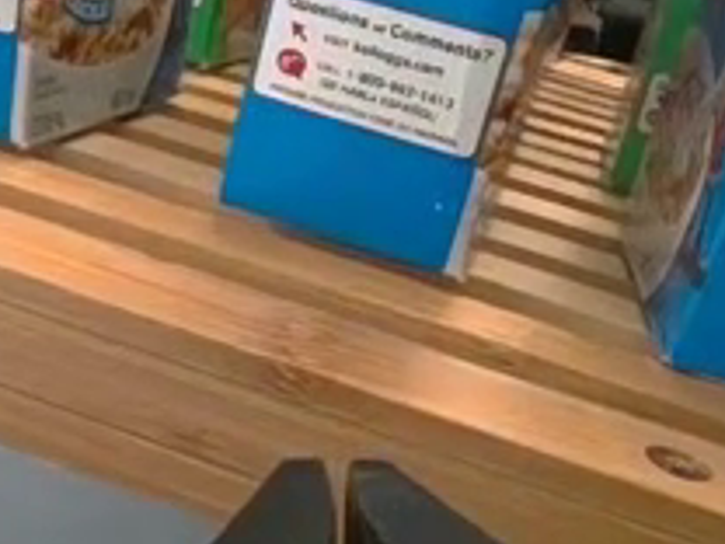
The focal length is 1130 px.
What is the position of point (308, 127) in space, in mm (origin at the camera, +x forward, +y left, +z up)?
(181, 9, 23)

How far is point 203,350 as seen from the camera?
0.143 m

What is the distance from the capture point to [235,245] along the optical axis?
0.174 m

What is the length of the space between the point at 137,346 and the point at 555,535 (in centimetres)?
5.7

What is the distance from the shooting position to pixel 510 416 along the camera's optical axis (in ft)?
0.472

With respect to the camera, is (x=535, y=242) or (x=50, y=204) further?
(x=535, y=242)

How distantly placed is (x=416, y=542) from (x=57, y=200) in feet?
0.348

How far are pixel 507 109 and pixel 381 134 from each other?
0.76 inches

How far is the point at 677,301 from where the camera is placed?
0.596 feet

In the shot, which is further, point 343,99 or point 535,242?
point 535,242

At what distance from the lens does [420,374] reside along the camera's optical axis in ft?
0.489

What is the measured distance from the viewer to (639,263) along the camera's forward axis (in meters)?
0.216

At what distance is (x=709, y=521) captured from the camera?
13.6cm

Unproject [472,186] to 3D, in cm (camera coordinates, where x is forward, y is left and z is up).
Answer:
(17.9, -1.6, 1.3)

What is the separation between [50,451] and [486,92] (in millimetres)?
83

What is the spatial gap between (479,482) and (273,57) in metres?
0.077

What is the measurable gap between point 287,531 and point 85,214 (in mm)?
97

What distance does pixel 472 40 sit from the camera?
0.565 ft

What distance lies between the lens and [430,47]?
0.570 feet

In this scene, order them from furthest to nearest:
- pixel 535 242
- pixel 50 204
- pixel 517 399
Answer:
pixel 535 242 > pixel 50 204 > pixel 517 399

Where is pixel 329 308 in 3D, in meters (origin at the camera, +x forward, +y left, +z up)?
(0.164, 0.005, -0.005)

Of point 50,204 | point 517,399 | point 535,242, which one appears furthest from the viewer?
point 535,242
